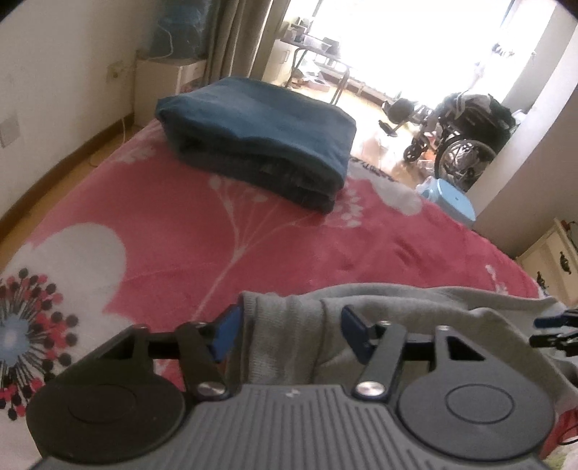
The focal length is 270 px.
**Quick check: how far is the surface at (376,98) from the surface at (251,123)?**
2793 millimeters

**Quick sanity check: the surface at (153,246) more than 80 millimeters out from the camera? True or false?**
True

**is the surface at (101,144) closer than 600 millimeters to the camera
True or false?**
False

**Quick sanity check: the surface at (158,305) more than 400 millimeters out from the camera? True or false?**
False

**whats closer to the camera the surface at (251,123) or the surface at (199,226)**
The surface at (199,226)

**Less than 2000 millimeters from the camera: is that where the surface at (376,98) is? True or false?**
False

